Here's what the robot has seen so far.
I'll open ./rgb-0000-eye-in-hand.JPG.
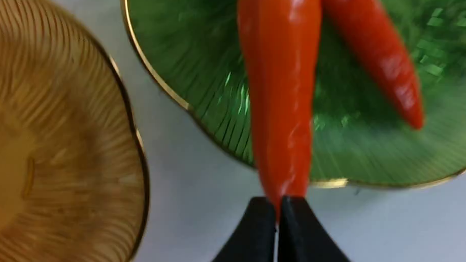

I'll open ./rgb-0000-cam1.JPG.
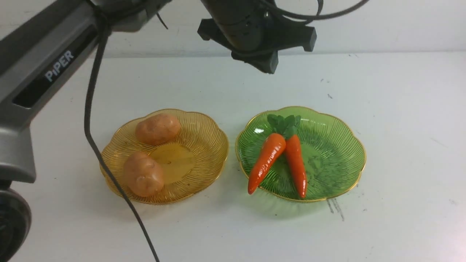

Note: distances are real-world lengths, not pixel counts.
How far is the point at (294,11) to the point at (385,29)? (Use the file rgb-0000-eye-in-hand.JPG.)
7.4 centimeters
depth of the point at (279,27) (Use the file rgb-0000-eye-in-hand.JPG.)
19.9 centimeters
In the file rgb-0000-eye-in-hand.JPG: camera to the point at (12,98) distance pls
27.0 centimeters
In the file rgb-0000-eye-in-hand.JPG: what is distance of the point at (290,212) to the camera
10.3 centimeters
